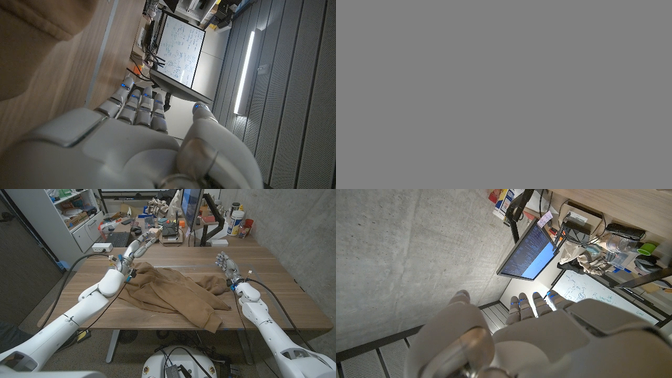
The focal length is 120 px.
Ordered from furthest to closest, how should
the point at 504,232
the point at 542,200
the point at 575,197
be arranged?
the point at 504,232
the point at 542,200
the point at 575,197

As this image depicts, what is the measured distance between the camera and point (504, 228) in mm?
1473

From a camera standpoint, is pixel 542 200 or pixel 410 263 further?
pixel 410 263

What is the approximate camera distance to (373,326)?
984mm

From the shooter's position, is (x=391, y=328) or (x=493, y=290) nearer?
(x=391, y=328)

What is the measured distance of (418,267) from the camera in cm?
99.0

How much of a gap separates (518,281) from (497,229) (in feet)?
4.171

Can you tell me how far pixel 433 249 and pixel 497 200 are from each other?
66.5 centimetres

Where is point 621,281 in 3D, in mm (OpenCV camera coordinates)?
(1481, -89, 1469)

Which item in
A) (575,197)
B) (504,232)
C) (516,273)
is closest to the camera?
(575,197)

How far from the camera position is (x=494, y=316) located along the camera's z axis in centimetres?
225.1

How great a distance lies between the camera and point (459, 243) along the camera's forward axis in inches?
44.98

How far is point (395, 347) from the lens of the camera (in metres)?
1.094

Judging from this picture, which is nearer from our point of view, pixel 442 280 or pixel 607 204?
pixel 607 204

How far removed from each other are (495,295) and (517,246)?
6.107ft

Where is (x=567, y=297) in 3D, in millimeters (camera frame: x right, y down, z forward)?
(993, 125, 1826)

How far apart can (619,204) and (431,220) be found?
1.049 metres

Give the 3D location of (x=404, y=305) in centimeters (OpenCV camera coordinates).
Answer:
(-93.1, 13.7, 108.3)

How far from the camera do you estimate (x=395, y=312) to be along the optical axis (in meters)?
1.066

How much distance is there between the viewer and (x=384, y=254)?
0.774m

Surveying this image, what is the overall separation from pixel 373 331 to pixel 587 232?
1685 millimetres

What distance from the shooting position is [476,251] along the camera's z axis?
137.3 cm

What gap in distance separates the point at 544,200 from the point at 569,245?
61.2 centimetres
